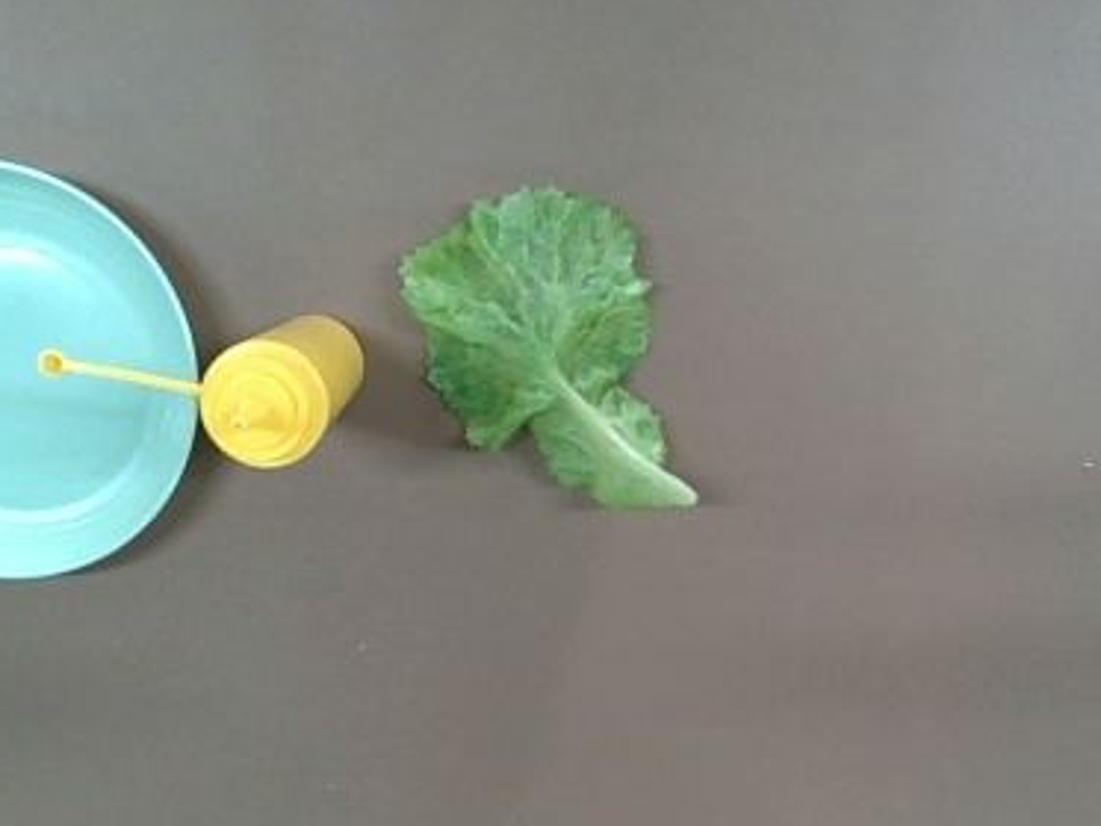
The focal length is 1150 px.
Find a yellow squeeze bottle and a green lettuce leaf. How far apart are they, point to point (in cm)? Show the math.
Yellow squeeze bottle: pixel (275, 390), depth ≈ 41.4 cm
Green lettuce leaf: pixel (529, 308), depth ≈ 53.6 cm
Difference in the image plane ≈ 10.5 cm
Depth difference = 53.6 - 41.4 = 12.2 cm
Distance = √(difference in the image plane² + depth difference²) = √(10.5² + 12.2²) = 16.1 cm
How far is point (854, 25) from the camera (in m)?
0.52
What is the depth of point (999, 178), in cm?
54.0
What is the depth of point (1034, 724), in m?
0.61
